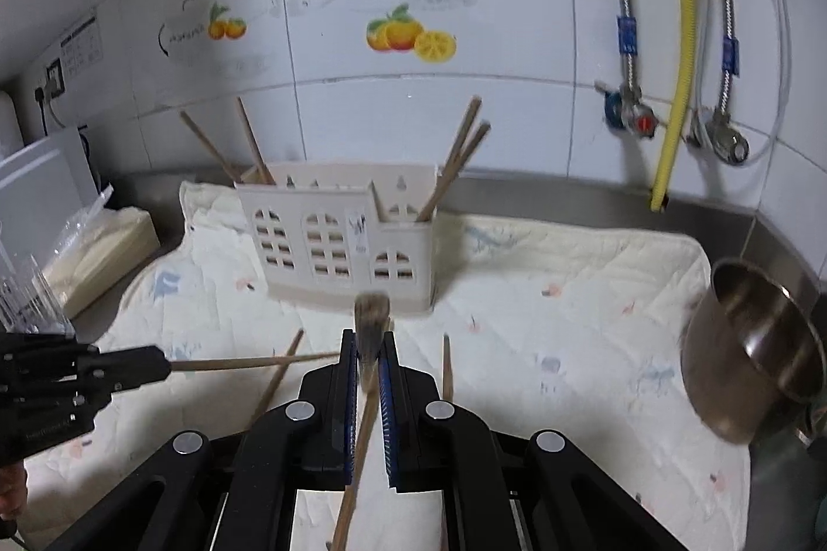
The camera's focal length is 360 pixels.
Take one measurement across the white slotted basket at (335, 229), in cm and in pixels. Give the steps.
Actual span: about 15.2 cm
Edge pixels: (333, 308), (336, 163)
Apparent span = sqrt((336 - 333)^2 + (308 - 163)^2) = 145 px
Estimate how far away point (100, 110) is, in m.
0.540
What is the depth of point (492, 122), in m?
0.368
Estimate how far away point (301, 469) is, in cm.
6.4
